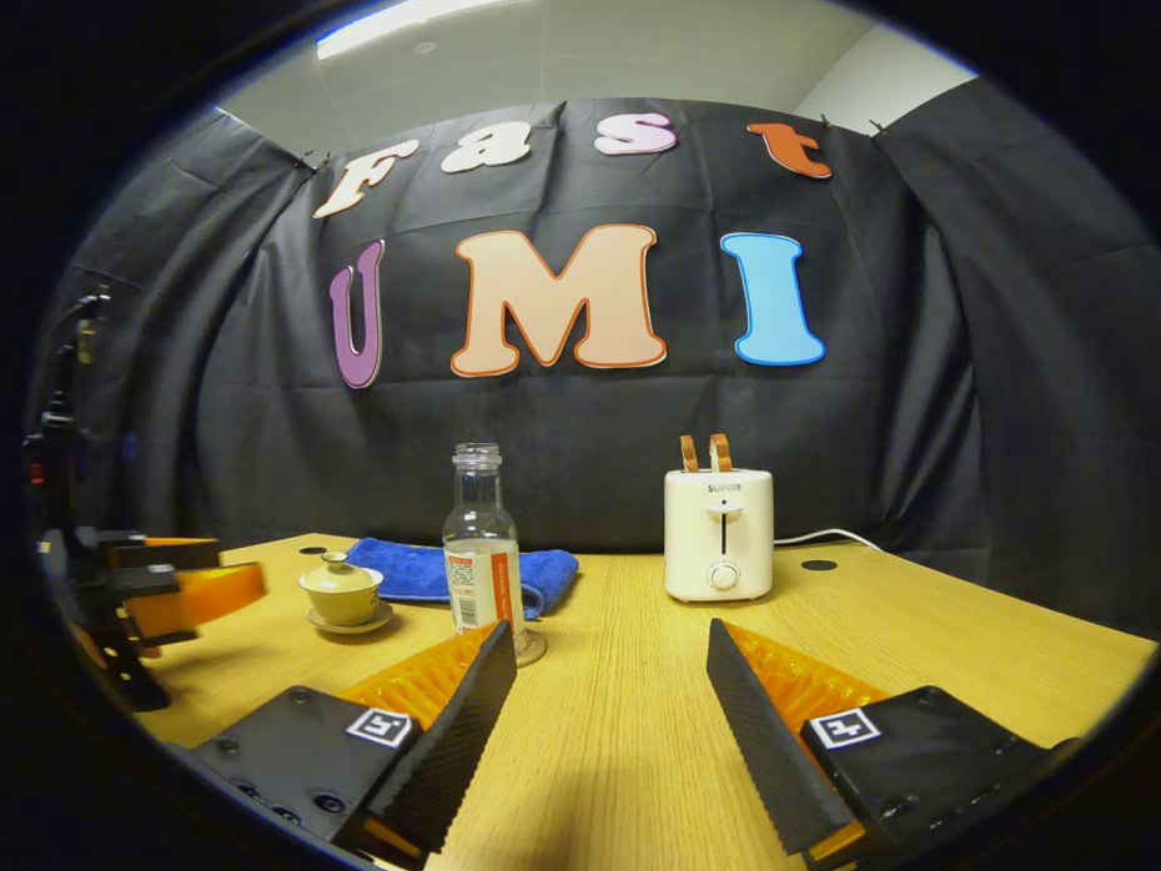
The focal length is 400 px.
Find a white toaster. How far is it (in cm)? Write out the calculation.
Pixel: (717, 501)
Edge pixels: (664, 534), (773, 534)
Size in the image = 773 − 664 = 109 px
Actual size ≈ 11.7 cm
Distance from the camera = focal length × actual size ÷ size in the image = 400 × 11.7 ÷ 109 = 42.9 cm
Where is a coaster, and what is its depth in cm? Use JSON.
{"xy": [385, 610], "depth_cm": 30.9}
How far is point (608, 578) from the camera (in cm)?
53.0
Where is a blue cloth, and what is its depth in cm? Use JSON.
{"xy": [406, 563], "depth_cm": 44.5}
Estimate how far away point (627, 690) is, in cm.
23.9
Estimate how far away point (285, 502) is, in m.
0.657
